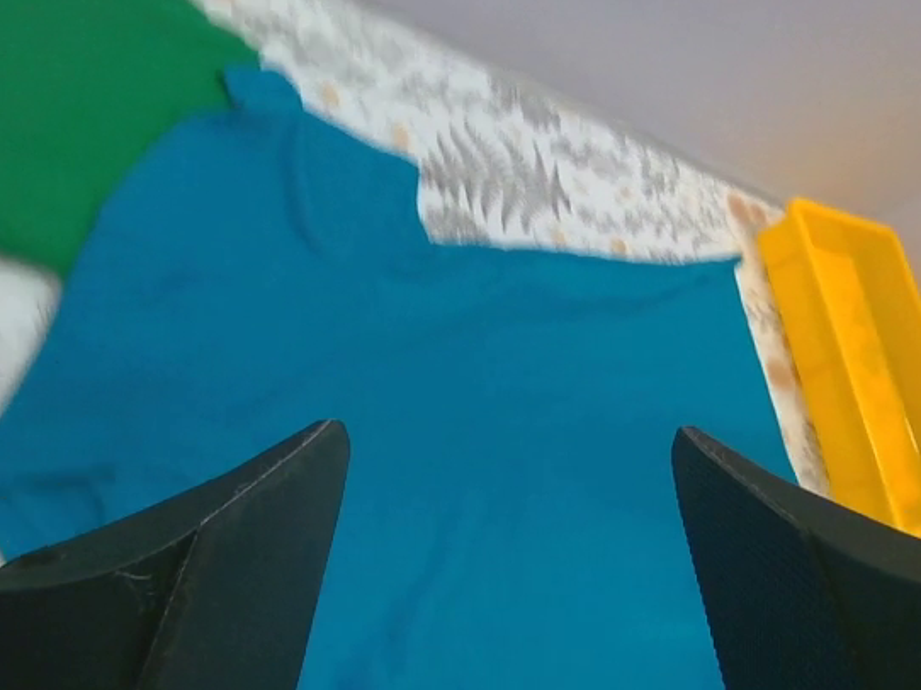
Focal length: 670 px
Based on the image, should the gripper go right or left to line up with the green shirt at x=99, y=60? -> Left
To reach the teal-blue shirt at x=260, y=289, does the green shirt at x=99, y=60 need to go left or right, judging by the image? -> Right
With a forward move of 30 centimetres, do the fingertips end up short of where they'd be level with the teal-blue shirt at x=260, y=289? -> No
On the screen, which way vertically is the teal-blue shirt at x=260, y=289 from the green shirt at x=99, y=60? Up or down? -> Down
